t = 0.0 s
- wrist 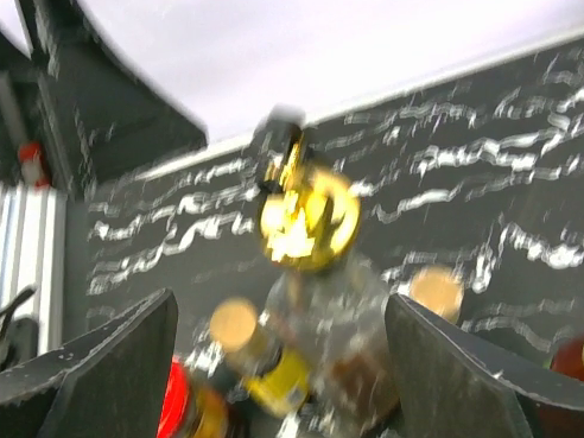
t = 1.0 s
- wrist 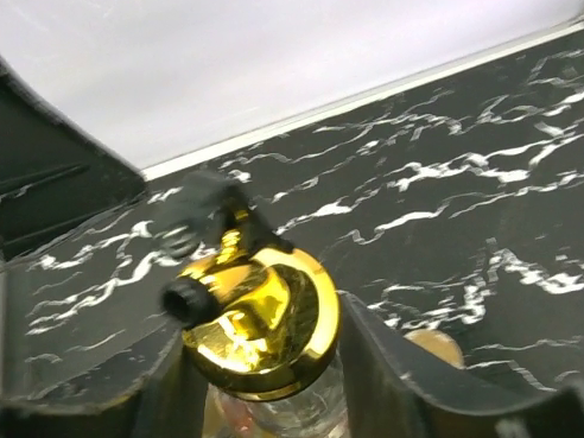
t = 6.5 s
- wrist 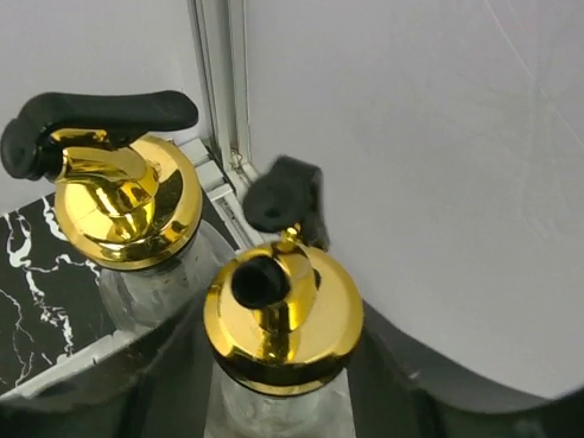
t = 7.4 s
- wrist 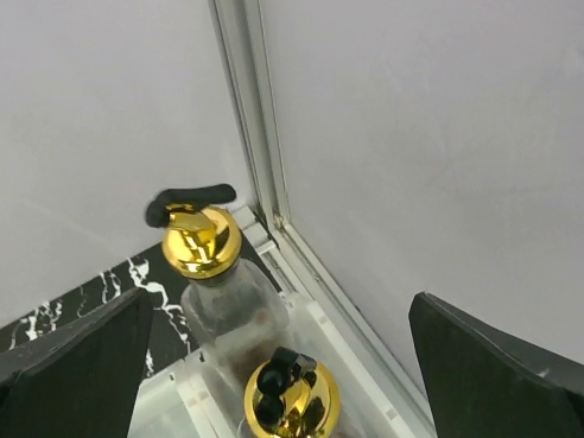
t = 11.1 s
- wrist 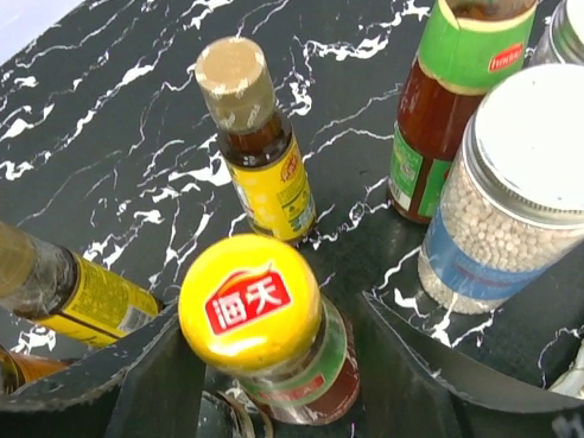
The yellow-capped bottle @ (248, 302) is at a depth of 0.102m.
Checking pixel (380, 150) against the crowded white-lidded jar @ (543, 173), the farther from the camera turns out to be pixel (380, 150).
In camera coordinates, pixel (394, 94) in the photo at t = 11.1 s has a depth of 0.350m.
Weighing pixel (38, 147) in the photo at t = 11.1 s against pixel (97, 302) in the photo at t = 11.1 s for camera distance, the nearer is pixel (97, 302) in the photo at t = 11.1 s.
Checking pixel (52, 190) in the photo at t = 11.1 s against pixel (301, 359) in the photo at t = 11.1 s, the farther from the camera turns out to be pixel (52, 190) in the photo at t = 11.1 s.
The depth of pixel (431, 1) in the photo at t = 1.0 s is 0.494m.
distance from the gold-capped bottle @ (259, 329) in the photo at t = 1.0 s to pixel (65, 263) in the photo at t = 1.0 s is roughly 0.401m
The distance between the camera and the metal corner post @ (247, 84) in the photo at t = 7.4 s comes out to 0.407m.
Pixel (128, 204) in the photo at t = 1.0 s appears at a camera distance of 0.203m.
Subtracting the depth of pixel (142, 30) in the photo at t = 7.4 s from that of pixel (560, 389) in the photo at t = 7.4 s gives -0.276m.
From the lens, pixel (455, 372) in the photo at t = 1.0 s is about 0.083m away.
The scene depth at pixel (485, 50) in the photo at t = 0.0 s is 0.568m.
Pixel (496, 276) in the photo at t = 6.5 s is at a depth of 0.216m.
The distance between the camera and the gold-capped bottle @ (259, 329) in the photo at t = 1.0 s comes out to 0.107m.
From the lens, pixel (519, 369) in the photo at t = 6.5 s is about 0.233m away.
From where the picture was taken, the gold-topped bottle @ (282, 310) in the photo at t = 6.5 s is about 0.100m away.
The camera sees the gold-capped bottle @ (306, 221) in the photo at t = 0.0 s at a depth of 0.142m.
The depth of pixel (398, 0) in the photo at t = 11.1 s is 0.387m.
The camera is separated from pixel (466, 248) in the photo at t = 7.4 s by 0.268m.
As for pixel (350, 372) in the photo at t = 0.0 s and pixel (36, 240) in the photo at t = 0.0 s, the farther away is pixel (36, 240) in the photo at t = 0.0 s.
